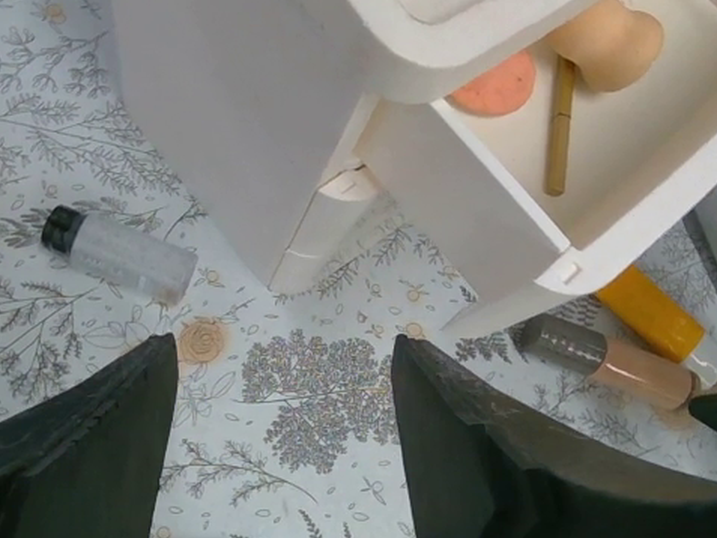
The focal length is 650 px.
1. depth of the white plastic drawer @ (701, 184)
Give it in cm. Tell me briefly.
The camera is 24.5 cm from the white plastic drawer @ (701, 184).
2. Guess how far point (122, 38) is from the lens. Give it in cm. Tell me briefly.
35.9 cm from the camera.
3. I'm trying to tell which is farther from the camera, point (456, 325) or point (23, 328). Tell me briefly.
Farther: point (23, 328)
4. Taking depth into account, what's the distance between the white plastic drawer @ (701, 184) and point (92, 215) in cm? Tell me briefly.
Looks like 31.3 cm.
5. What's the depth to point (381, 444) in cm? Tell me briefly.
41.2 cm from the camera.
